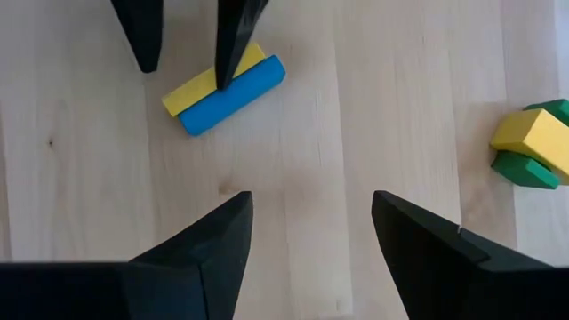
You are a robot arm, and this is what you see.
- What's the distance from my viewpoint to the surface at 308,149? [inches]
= 8.5
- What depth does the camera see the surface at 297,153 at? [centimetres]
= 21.5
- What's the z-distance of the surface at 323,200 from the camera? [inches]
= 8.5
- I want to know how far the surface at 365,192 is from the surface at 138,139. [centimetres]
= 17.1
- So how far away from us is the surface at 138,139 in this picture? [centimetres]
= 20.3
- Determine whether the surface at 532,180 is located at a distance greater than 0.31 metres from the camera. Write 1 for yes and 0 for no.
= 0
